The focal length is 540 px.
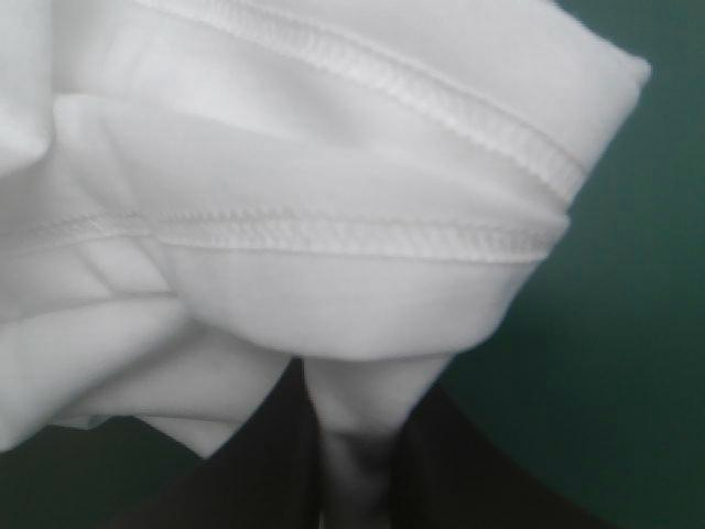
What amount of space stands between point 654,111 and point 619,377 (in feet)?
0.256

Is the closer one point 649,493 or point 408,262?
point 408,262

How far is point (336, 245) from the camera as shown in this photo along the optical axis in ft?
0.243

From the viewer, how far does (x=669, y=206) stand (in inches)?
6.23

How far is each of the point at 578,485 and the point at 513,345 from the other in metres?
0.047

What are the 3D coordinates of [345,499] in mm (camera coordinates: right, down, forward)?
(-1, 46, 96)

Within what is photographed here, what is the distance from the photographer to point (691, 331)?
6.32 inches

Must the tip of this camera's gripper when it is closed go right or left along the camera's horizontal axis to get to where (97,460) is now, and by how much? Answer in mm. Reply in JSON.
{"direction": "left", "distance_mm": 85}

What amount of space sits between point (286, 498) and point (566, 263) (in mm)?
123

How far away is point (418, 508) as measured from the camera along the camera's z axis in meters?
0.067

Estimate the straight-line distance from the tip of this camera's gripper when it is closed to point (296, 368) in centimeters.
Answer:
2.4

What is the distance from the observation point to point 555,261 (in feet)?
0.533

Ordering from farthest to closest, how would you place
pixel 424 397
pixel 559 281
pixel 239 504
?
1. pixel 559 281
2. pixel 424 397
3. pixel 239 504

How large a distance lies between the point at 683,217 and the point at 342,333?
129mm

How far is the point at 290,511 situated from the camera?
2.45 inches

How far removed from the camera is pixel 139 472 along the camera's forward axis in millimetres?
179

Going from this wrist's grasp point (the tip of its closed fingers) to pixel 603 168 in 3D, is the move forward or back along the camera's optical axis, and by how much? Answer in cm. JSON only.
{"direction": "forward", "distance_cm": 3.7}

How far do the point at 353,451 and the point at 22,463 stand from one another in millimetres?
149

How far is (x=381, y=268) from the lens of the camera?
0.074m

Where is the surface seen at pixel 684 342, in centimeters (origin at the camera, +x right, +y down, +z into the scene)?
(9.8, 3.0, 16.1)

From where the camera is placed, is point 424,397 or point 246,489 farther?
point 424,397

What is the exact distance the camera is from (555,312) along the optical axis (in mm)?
164

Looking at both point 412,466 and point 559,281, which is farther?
point 559,281

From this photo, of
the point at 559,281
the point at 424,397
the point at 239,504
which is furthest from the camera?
the point at 559,281

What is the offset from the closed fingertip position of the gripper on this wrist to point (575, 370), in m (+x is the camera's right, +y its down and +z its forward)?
(0.066, 0.007, 0.042)

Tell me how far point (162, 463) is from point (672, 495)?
6.25 inches

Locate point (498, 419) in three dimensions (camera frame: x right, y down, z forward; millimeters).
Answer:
(45, 55, 168)
